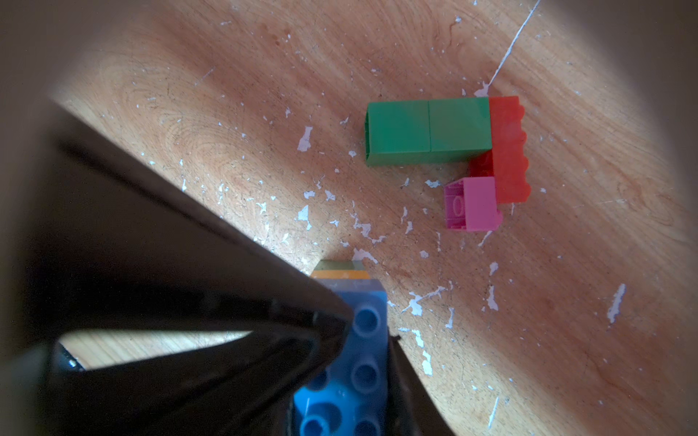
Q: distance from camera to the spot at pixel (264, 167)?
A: 18.3 centimeters.
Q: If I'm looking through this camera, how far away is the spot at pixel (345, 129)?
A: 18.4 centimeters.
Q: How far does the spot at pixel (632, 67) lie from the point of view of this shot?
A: 18.4 centimeters.
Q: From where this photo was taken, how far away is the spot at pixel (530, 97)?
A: 18.4 centimeters.
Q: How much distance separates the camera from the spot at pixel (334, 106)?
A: 18.6 centimeters.
